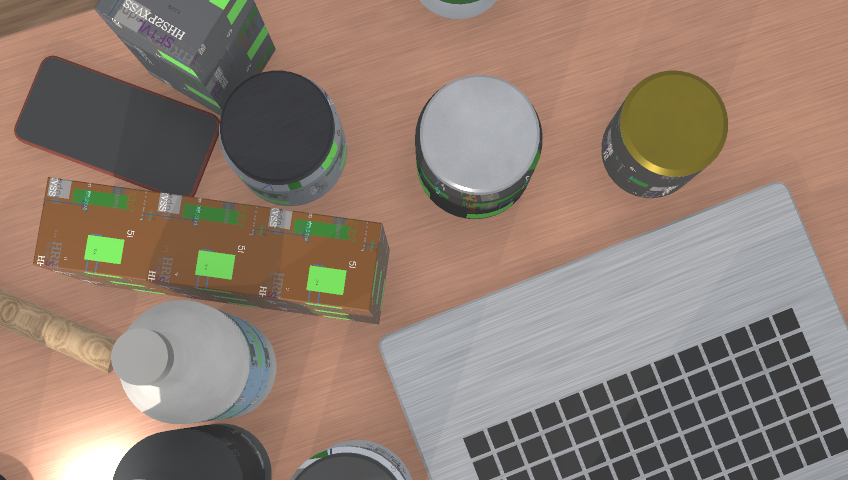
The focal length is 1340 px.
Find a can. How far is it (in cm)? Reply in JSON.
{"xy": [664, 134], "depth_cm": 91.1}
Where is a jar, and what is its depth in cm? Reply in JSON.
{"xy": [477, 146], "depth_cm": 90.1}
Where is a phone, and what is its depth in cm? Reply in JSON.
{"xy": [117, 127], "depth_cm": 101.7}
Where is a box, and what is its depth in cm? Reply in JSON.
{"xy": [213, 250], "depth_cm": 85.0}
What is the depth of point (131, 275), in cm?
84.9
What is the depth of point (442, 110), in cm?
90.4
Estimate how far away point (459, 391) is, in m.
0.990
